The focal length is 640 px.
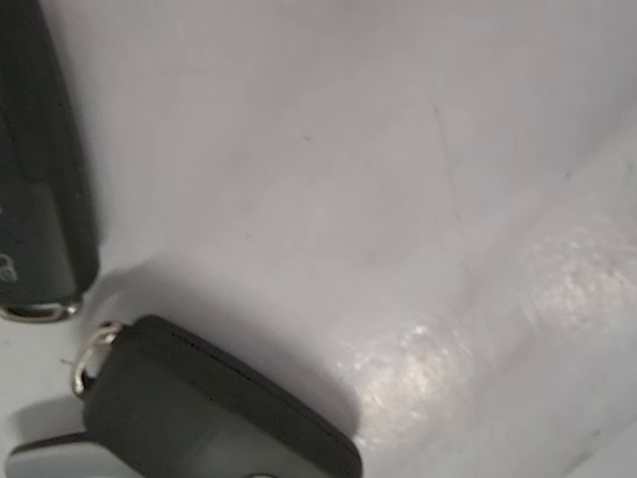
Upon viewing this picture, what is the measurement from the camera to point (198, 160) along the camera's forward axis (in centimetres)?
13.3

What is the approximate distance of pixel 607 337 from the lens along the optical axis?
14.4 cm

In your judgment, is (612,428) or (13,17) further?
(612,428)

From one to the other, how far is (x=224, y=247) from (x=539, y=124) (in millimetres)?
69

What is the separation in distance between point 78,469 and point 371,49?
0.11 metres

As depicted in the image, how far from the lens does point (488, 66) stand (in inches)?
4.86

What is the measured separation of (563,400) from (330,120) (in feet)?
0.26

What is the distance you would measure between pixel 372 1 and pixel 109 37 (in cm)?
5.3

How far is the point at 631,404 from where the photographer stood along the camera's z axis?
150 mm

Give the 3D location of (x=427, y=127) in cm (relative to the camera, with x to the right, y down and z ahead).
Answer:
(2.1, -2.1, 12.8)

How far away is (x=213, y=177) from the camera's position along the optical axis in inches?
5.28

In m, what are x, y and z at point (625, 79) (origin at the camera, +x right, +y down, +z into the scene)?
(0.057, -0.028, 0.124)

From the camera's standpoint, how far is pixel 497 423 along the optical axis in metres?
0.15

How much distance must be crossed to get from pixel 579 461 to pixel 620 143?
0.07m

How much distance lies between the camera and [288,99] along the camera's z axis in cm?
12.7

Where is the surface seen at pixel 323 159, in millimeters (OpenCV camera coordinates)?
(0, -16, 131)

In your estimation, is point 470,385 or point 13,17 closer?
point 13,17

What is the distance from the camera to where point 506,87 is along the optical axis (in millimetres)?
125

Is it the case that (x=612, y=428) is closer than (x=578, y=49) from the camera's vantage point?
No

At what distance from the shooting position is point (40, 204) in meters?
0.12

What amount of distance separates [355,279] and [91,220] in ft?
0.19
